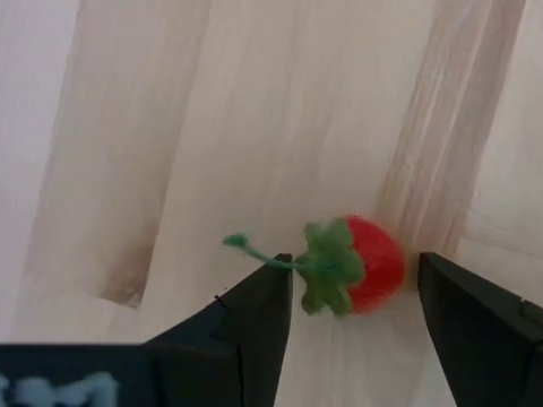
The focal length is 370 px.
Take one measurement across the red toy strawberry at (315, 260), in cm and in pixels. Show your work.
Actual size ≈ 2.5 cm
Edge pixels: (309, 224), (323, 308)
Size in the image = √((323 - 309)² + (308 - 224)²) = 85 px
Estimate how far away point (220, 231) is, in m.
0.118
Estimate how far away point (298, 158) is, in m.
0.114
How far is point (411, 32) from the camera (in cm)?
10.8
